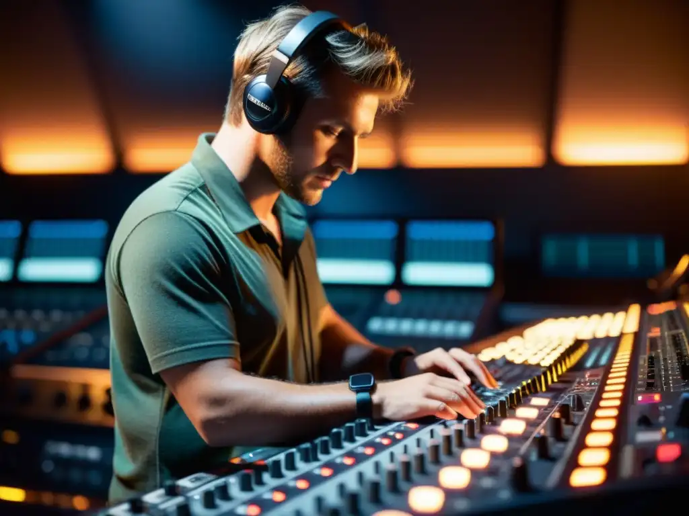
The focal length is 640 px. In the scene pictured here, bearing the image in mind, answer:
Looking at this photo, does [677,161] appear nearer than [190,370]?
No

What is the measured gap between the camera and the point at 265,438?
0.83m

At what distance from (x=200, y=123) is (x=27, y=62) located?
35.6 inches

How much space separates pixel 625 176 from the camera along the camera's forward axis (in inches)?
91.9

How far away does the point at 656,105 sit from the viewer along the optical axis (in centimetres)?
236

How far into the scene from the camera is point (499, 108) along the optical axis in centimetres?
251

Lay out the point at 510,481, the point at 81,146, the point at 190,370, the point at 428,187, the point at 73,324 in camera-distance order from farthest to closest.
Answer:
the point at 81,146, the point at 428,187, the point at 73,324, the point at 190,370, the point at 510,481

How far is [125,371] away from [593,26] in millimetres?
2086

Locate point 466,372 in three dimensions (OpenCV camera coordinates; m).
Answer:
(0.19, 0.18, 1.00)

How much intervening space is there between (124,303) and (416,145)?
186 centimetres

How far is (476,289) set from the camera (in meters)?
2.19

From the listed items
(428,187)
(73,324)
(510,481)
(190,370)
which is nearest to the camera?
(510,481)

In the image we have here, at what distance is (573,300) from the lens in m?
2.25

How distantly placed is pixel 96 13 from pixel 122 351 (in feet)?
7.47

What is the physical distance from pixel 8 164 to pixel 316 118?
265cm

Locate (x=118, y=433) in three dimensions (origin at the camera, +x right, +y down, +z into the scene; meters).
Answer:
(-0.38, 0.29, 1.06)

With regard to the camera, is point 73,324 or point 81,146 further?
point 81,146

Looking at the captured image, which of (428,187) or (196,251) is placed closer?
(196,251)

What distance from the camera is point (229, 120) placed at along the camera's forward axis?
115 centimetres

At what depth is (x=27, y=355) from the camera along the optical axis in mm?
1997

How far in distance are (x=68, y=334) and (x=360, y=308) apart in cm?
97

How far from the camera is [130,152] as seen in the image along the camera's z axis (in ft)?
9.75

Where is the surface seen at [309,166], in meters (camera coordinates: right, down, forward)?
(-0.06, -0.15, 1.06)
